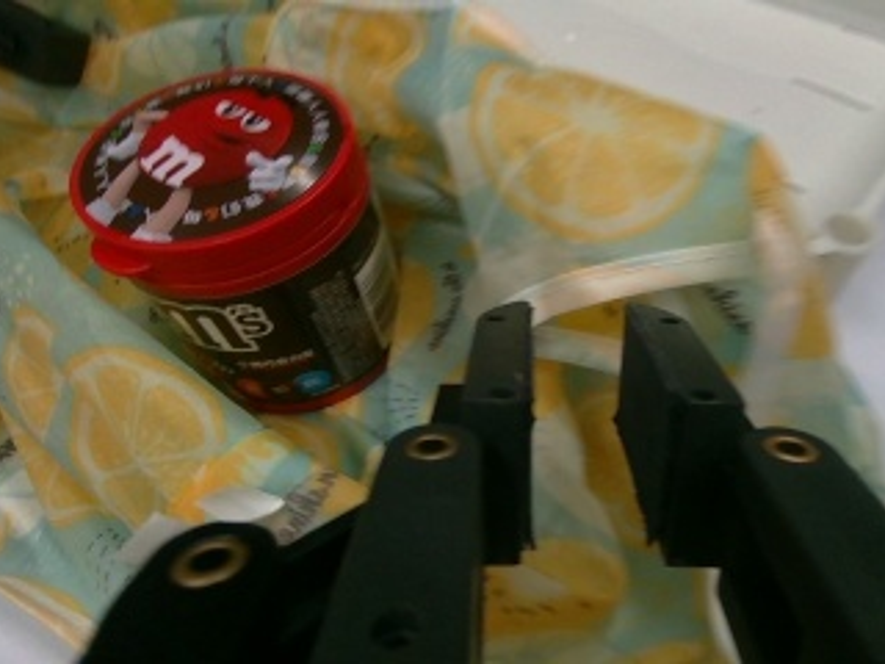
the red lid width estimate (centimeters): 5.8
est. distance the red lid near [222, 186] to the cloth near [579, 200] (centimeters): 8.0
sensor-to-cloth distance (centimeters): 14.6
